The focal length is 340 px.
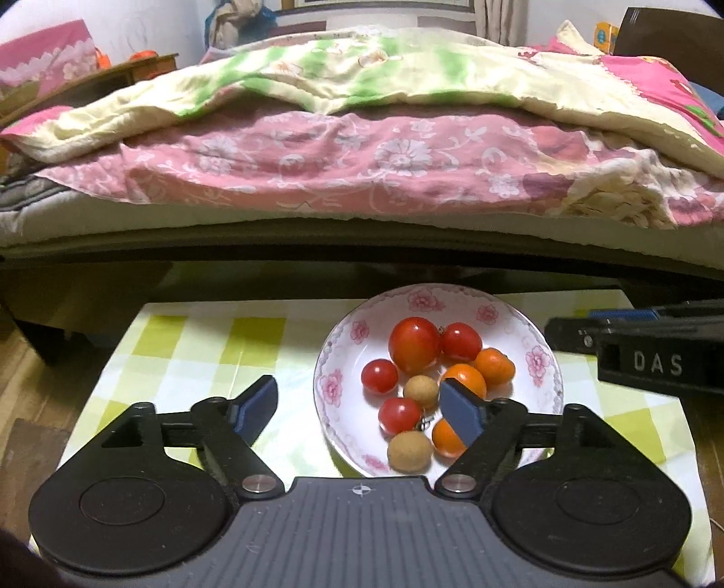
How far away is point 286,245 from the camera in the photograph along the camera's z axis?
0.307 meters

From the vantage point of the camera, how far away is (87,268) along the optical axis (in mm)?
340

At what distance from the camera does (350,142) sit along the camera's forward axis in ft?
0.813

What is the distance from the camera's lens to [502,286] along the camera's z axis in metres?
0.306

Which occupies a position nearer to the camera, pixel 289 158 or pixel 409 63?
pixel 289 158

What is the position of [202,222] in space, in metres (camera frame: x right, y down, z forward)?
(-0.155, -0.081, 0.296)

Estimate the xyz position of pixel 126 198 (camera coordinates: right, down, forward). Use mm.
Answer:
(-234, -106, 265)

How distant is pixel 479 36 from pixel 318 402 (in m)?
2.554

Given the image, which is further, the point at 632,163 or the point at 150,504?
the point at 632,163

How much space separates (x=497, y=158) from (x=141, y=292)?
40.5 centimetres

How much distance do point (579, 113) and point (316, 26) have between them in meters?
2.543

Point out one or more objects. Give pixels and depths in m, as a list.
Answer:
- bed [362, 181]: 0.225 m
- flowered bowl [540, 362]: 0.235 m
- low table [204, 352]: 0.294 m

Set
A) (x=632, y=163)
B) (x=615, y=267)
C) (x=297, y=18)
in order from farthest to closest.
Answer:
(x=297, y=18) → (x=615, y=267) → (x=632, y=163)

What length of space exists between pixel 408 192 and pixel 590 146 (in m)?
0.188

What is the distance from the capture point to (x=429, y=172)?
0.767ft

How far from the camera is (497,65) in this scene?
11.22 inches

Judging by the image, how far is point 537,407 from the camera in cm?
21.6

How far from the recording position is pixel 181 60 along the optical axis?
5.956 feet
